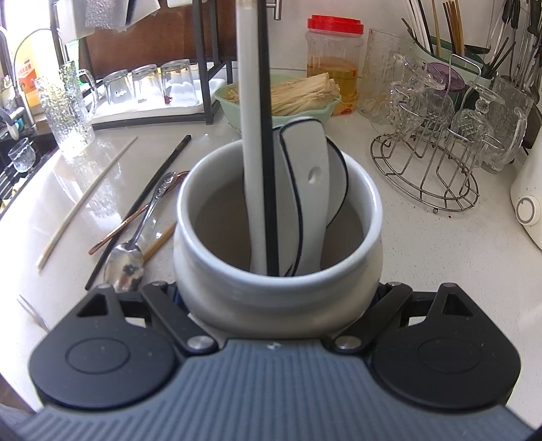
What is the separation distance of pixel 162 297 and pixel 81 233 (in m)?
0.232

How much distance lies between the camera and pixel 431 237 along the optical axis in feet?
0.737

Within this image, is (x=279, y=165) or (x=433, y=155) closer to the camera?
(x=279, y=165)

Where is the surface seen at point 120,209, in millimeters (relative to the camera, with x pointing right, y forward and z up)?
(-175, 245, 2)

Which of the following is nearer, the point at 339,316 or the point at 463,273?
the point at 339,316

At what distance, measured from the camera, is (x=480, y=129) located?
0.237m

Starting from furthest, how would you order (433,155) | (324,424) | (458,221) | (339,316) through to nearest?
(433,155) > (458,221) > (339,316) > (324,424)

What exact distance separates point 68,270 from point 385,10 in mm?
616

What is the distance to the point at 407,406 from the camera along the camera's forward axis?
33 mm

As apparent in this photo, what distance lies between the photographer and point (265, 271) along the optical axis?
7.5 cm

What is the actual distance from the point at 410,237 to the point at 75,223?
0.375 metres

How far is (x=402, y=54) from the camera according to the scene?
0.308 metres

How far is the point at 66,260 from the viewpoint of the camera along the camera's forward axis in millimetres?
194

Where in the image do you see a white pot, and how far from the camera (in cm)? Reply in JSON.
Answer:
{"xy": [278, 288], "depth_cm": 5.7}

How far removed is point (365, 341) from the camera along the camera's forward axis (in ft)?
0.181

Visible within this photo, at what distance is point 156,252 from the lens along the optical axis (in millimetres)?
211

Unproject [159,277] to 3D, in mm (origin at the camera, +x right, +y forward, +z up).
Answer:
(-99, 193, -57)

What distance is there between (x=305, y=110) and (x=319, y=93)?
0.027 metres
